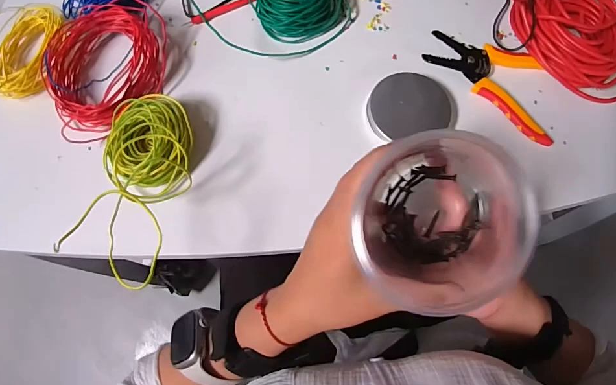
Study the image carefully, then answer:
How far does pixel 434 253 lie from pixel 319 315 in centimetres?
10.5

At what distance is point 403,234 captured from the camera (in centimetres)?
30.0

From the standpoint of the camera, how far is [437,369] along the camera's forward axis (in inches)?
10.00

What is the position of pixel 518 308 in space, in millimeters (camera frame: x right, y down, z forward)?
(173, 105, 293)

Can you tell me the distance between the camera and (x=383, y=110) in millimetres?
375

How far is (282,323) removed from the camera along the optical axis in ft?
0.863

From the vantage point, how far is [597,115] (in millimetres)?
358

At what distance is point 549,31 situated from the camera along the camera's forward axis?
354 mm

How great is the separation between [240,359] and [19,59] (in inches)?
19.52

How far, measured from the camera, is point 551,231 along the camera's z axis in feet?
2.999

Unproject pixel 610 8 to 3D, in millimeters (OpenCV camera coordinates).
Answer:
(390, -220, 358)

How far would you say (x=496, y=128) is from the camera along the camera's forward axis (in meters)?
0.361

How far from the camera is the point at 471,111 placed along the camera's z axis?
1.207ft

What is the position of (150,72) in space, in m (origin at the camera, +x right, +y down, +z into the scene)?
(-0.173, -0.124, 0.393)

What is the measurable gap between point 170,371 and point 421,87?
356 mm
